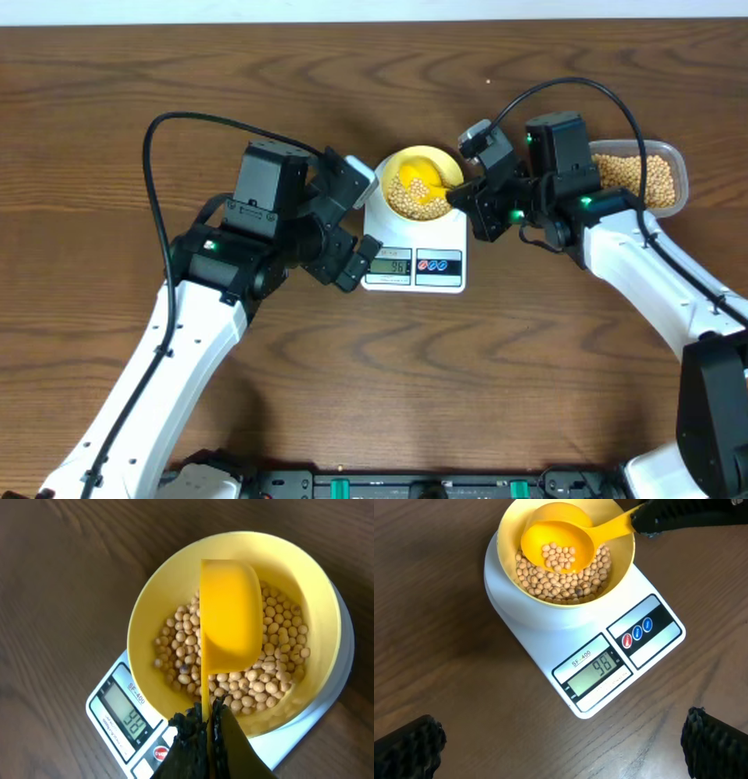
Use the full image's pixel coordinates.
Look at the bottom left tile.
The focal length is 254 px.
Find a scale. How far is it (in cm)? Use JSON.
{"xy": [110, 693], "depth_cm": 22.8}
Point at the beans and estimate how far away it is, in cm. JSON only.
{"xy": [278, 647], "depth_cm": 16.3}
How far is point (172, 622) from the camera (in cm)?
18.8
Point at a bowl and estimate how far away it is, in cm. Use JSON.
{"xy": [146, 616], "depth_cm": 18.0}
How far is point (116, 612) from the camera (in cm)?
27.8
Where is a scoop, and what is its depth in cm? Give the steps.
Location: (229, 608)
Edge pixels: (200, 639), (261, 637)
Span in the image = sqrt((261 - 200)^2 + (639 - 637)^2) = 61 px
True span ≈ 3.0 cm
Depth = focal length * true span / span in the image = 254 * 3.0 / 61 = 12.5 cm
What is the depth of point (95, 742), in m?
0.24
